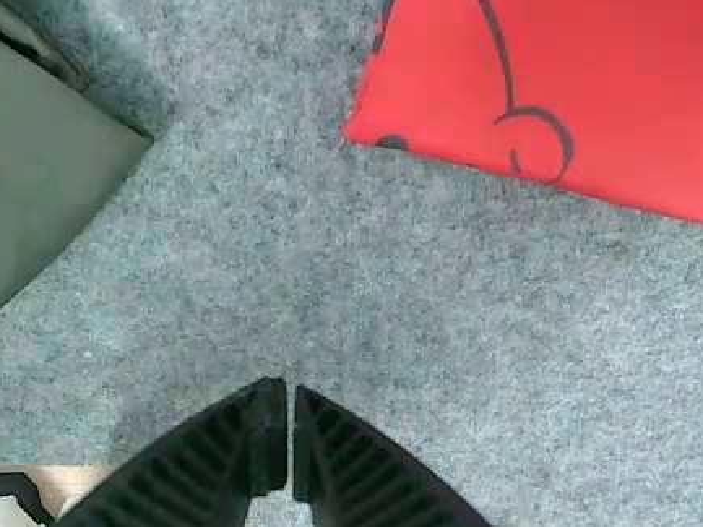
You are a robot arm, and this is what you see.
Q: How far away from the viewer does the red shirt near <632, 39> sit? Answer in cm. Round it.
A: Roughly 19 cm
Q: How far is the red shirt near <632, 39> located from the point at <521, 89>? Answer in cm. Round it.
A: Roughly 3 cm
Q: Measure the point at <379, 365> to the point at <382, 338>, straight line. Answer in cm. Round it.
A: Roughly 1 cm
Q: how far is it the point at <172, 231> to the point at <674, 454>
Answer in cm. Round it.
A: Roughly 19 cm
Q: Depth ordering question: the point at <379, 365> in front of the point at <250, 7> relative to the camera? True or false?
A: False
